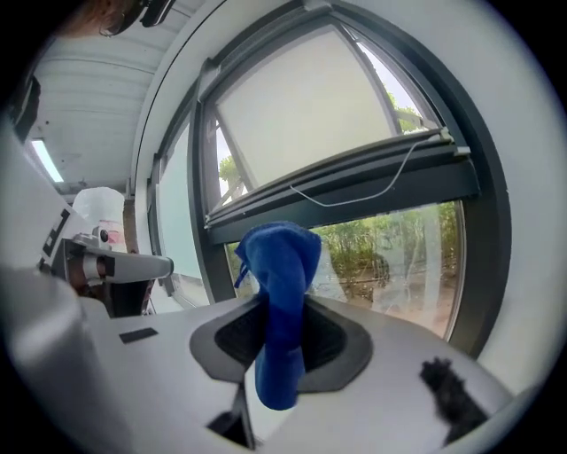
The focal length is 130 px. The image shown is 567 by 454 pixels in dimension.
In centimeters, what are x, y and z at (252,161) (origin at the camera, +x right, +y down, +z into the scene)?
(-18.3, -35.5, 66.7)

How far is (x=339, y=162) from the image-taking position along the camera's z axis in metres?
0.249

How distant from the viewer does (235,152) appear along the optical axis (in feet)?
2.319

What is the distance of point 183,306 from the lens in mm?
1083

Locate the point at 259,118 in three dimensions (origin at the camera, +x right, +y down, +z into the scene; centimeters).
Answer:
(-13.9, -56.6, 57.3)

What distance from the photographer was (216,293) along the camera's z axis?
550 millimetres

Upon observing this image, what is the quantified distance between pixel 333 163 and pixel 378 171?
0.301ft

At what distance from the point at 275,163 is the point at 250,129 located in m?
0.264

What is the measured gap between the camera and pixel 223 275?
595 mm

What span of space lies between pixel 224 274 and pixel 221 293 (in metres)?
0.096

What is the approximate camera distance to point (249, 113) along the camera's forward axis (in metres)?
0.587

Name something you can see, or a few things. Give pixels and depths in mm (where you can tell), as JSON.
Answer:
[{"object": "cloth", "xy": [282, 265], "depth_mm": 89}, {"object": "pane", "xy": [390, 258]}]

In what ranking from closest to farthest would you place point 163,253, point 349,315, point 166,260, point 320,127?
point 349,315 → point 166,260 → point 320,127 → point 163,253

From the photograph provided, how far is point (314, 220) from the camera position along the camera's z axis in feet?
0.998

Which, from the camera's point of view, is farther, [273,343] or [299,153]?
[299,153]

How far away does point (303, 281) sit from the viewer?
0.286ft

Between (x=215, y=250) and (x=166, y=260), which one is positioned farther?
(x=215, y=250)

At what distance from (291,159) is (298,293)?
595mm
